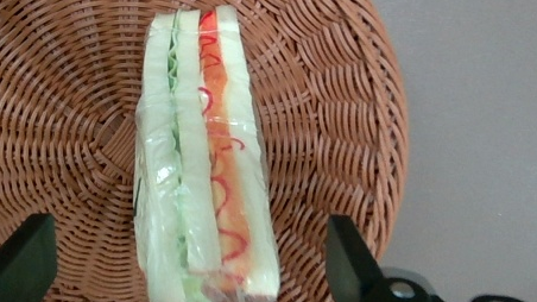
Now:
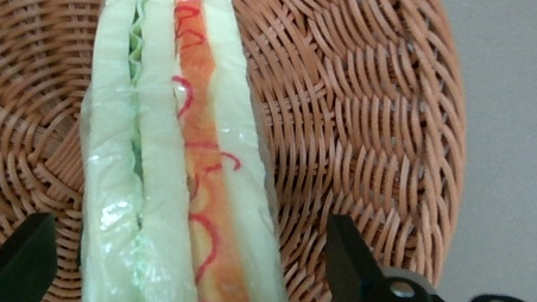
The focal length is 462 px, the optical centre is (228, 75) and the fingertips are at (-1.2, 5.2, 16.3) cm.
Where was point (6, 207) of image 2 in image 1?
[73, 182]
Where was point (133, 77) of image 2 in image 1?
[172, 88]
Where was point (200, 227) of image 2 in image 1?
[218, 185]
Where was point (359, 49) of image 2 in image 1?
[333, 66]
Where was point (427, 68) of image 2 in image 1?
[377, 82]
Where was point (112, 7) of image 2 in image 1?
[154, 38]
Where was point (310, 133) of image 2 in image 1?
[299, 129]
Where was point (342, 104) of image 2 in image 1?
[323, 107]
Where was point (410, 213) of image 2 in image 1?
[370, 187]
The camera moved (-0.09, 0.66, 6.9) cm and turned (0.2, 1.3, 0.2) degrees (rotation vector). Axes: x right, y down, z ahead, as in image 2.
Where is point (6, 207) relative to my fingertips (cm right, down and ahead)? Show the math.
Same point in image 1: (73, 182)
Lens distortion: small
Corrected for the turn = (73, 182) rotated by (-0.2, -1.3, -0.2) degrees = (61, 185)
Parallax in x = 61 - 6 = 55 px
Pixels from centre = 61 - 228 = -167 px
Depth = (focal length * move right - pixels from centre * move ahead) / parallax = (462 * (-0.09) - (-167) * 6.9) / 55 = (-41.58 - (-1152.3)) / 55 = 1110.72 / 55 = 20.2 cm
Right of the camera = (x - centre x) * depth / focal length = (6 - 228) * 20.2 / 462 = -9.7 cm
Down from the camera = (y - centre y) * depth / focal length = (207 - 75) * 20.2 / 462 = 5.8 cm
Offset = (right, down, depth) - fingertips = (-9.7, 5.8, 20.2) - (-1.2, 5.2, 16.3) = (-8.5, 0.6, 3.9) cm
Is that point where the fingertips would close? no
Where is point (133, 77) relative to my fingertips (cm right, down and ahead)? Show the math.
Same point in image 1: (172, 88)
Lens distortion: small
Corrected for the turn = (172, 88) rotated by (-0.2, -1.3, -0.2) degrees = (161, 90)
Parallax in x = 161 - 133 = 28 px
Pixels from centre = 161 - 228 = -67 px
Depth = (focal length * move right - pixels from centre * move ahead) / parallax = (462 * (-0.09) - (-67) * 6.9) / 28 = (-41.58 - (-462.3)) / 28 = 420.72 / 28 = 15.0 cm
Right of the camera = (x - centre x) * depth / focal length = (133 - 228) * 15.0 / 462 = -3.1 cm
Down from the camera = (y - centre y) * depth / focal length = (77 - 75) * 15.0 / 462 = 0.1 cm
Offset = (right, down, depth) - fingertips = (-3.1, 0.1, 15.0) - (-1.2, 5.2, 16.3) = (-1.9, -5.1, -1.3) cm
Is that point where the fingertips would close? no
